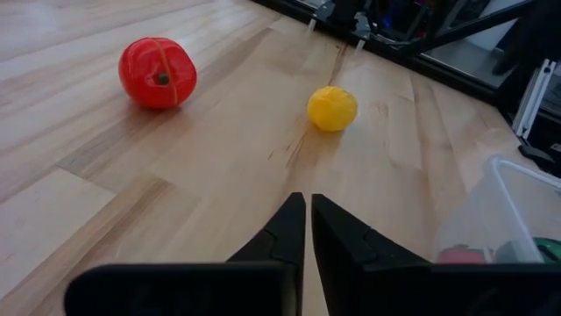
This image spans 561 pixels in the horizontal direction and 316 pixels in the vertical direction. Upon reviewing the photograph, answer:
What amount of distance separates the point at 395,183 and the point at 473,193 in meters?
0.092

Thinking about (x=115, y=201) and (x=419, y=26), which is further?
(x=419, y=26)

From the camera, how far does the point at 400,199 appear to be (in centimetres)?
26.2

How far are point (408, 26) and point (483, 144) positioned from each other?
3.063m

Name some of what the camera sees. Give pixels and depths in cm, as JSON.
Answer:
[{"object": "red fruit", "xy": [158, 72], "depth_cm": 21.9}, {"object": "yellow fruit", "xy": [333, 109], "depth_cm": 28.0}]

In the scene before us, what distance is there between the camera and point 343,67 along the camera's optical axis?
18.60 inches

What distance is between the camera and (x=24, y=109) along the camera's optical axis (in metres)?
0.204

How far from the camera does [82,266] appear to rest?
0.143m

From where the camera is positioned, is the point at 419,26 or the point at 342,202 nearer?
the point at 342,202

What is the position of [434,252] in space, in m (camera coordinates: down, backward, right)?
(0.073, -0.227, 0.122)

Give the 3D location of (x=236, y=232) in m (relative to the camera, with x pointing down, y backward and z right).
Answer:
(0.046, -0.185, -0.030)

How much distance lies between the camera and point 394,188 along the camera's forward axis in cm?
27.3

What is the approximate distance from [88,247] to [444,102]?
54.8 centimetres

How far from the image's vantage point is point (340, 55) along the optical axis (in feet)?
1.672

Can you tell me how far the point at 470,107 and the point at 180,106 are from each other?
0.520m

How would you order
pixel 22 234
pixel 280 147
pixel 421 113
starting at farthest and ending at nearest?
pixel 421 113 > pixel 280 147 > pixel 22 234

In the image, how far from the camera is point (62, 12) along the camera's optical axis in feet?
1.050

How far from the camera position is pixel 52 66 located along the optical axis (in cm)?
24.8
